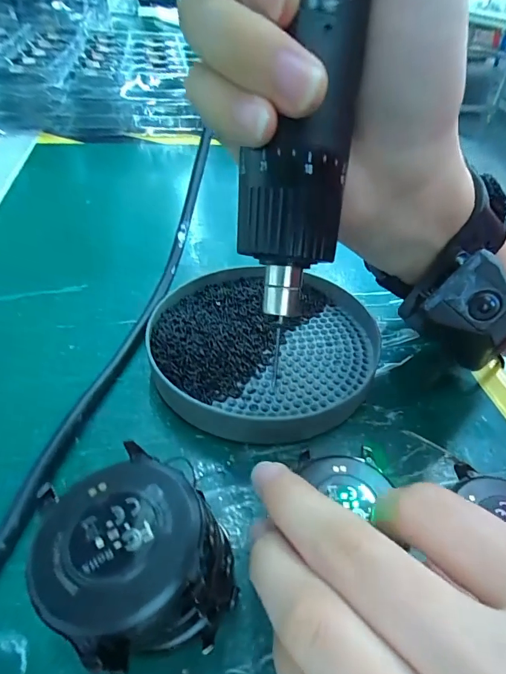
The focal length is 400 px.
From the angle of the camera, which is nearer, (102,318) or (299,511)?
(299,511)

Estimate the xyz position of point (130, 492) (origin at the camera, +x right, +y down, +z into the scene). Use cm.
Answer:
(-3.4, 4.4, 11.0)

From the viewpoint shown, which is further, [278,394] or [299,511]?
[278,394]

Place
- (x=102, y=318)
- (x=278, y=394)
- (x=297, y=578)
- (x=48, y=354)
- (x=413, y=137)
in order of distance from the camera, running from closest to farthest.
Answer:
(x=297, y=578), (x=413, y=137), (x=278, y=394), (x=48, y=354), (x=102, y=318)

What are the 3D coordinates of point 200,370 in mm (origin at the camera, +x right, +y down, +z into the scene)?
(-24, 16, 184)

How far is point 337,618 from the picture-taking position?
76 mm

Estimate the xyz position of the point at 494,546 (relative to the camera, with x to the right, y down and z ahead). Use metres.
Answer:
(0.053, 0.046, 0.079)

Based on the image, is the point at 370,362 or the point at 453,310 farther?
the point at 370,362

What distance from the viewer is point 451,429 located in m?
0.177

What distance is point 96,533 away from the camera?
102 millimetres

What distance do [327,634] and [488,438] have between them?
137mm

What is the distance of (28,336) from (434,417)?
21.3cm

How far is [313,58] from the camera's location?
4.15 inches

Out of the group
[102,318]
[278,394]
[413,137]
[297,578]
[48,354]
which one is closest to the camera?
[297,578]

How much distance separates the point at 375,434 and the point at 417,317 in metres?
0.056

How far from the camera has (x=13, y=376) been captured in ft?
0.650

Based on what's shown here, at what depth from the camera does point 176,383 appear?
18.0 centimetres

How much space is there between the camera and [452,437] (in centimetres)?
17.3

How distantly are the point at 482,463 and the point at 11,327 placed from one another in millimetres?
246

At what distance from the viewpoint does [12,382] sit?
195 mm

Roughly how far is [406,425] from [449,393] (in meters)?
0.036

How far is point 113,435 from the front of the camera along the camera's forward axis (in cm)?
17.3

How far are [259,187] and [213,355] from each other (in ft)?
0.289
